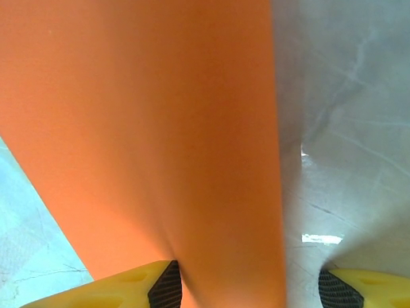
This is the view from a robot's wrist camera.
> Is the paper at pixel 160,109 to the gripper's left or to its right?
left
